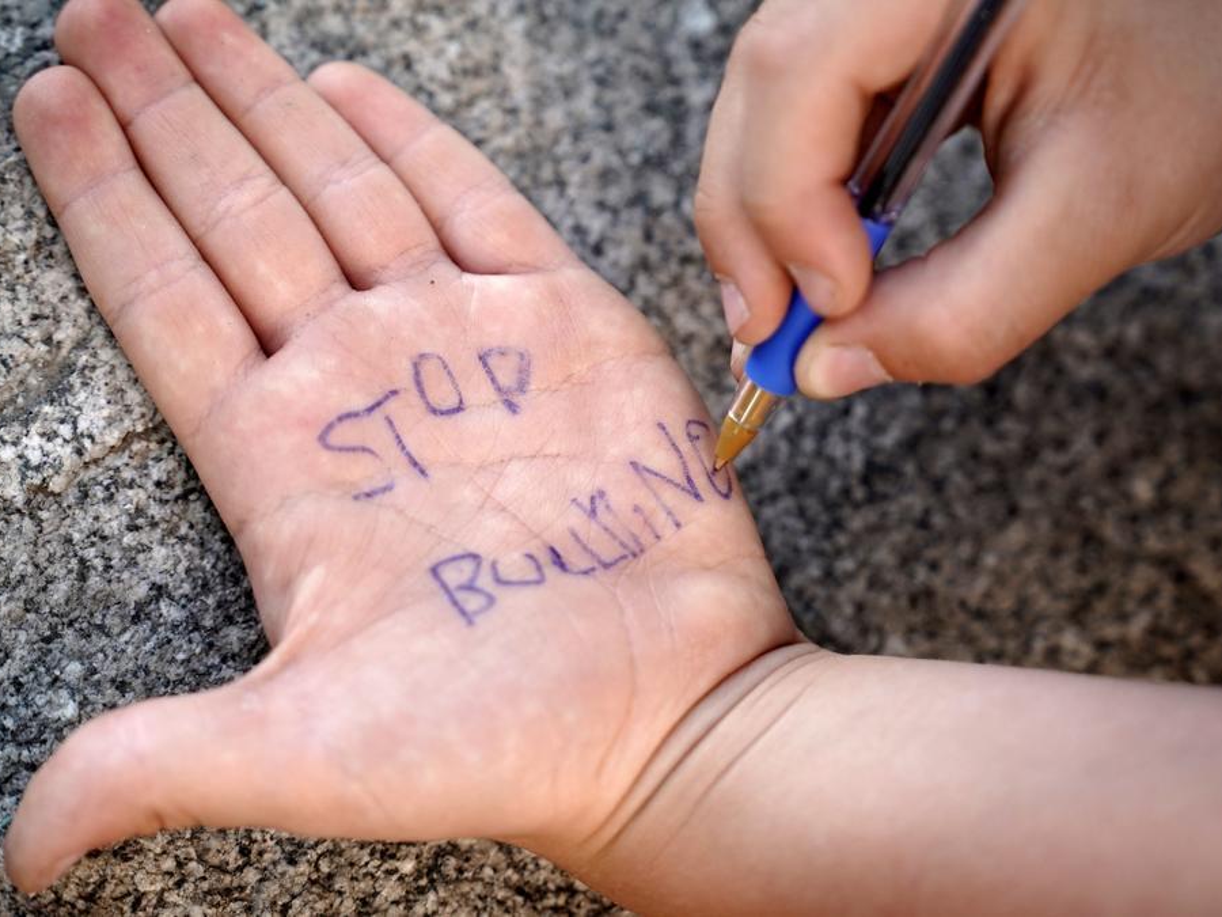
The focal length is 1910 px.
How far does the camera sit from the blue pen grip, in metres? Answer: 0.25 m
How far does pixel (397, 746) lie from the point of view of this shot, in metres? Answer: 0.23 m
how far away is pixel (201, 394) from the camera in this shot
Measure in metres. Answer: 0.26 m
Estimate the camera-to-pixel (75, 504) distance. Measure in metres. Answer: 0.27 m
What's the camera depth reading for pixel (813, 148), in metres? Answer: 0.24 m
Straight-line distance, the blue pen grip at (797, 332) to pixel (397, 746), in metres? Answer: 0.07 m
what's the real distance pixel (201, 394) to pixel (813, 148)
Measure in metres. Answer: 0.09 m
